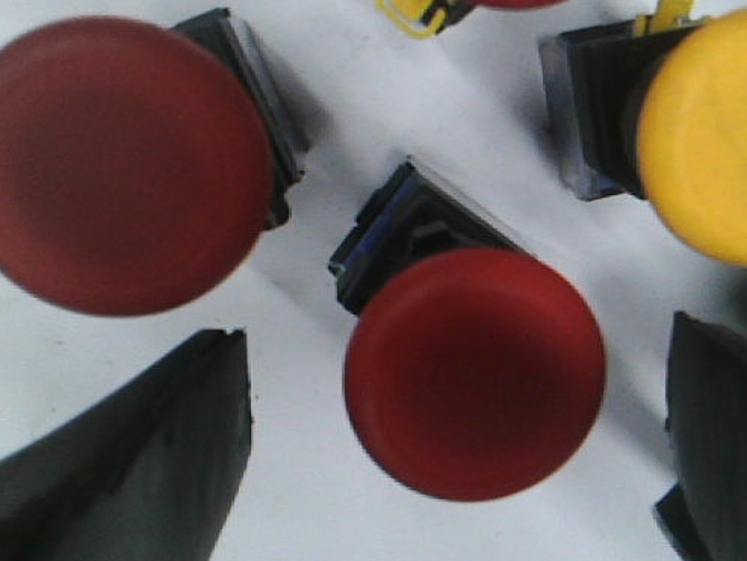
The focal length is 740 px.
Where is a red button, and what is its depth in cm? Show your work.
Pixel: (121, 170)
Opposite edges: (121, 20), (121, 313)
Size in the image = 313 − 20 = 293 px
Physical size ≈ 3.7 cm
Depth = focal length × physical size ÷ size in the image = 740 × 3.7 ÷ 293 = 9.3 cm
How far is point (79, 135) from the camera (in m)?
0.091
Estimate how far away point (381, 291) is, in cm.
10.6
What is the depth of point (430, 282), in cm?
10.4
